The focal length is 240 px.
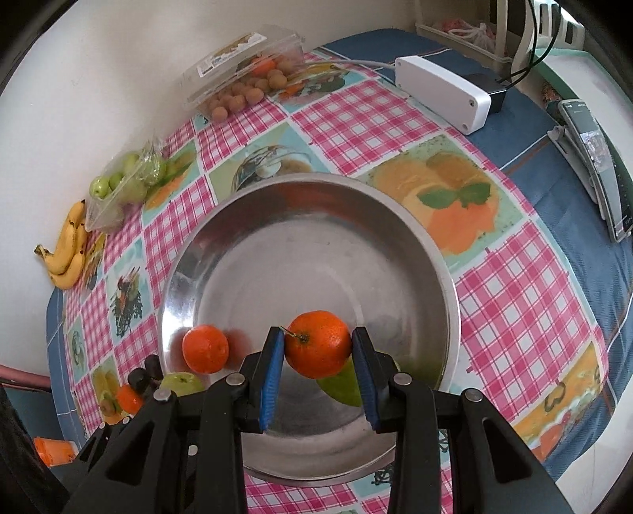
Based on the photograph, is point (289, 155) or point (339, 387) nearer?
point (339, 387)

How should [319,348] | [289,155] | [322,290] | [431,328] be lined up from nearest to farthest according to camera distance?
1. [319,348]
2. [431,328]
3. [322,290]
4. [289,155]

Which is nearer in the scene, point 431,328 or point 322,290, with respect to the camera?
point 431,328

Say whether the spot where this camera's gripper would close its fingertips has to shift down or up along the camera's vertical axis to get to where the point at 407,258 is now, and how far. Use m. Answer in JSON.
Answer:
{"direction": "up", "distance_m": 0.045}

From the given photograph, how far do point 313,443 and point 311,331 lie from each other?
9.9 cm

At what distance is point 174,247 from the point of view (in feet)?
0.792

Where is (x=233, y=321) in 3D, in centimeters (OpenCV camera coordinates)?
(-7.0, 4.2, 19.6)

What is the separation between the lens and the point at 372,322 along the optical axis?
0.164 meters

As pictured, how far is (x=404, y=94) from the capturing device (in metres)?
0.213

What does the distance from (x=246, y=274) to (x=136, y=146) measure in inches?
14.77

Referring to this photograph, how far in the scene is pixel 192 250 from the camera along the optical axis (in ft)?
0.635

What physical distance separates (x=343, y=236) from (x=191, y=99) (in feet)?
0.857

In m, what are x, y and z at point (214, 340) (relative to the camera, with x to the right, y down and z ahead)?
(-0.077, 0.052, 0.168)

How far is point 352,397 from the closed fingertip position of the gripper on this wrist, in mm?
44

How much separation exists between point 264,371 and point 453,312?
0.348 feet

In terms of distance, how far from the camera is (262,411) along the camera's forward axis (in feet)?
0.222

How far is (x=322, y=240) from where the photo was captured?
19.0cm

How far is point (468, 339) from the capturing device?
14.0 cm

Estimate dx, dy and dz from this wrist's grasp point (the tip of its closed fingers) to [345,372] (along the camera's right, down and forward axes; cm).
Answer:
(1.7, 2.3, 0.4)

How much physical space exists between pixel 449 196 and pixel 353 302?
0.388 ft

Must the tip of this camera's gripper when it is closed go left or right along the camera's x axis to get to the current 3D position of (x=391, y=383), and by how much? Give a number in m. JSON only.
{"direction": "right", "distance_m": 0.025}

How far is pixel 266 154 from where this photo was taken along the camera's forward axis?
9.32 inches

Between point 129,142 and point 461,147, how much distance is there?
0.510 metres

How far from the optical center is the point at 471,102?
0.488ft

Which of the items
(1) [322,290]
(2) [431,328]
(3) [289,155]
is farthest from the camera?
(3) [289,155]

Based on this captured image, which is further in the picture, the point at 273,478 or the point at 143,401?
the point at 143,401

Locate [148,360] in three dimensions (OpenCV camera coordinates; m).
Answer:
(-0.168, 0.089, 0.191)
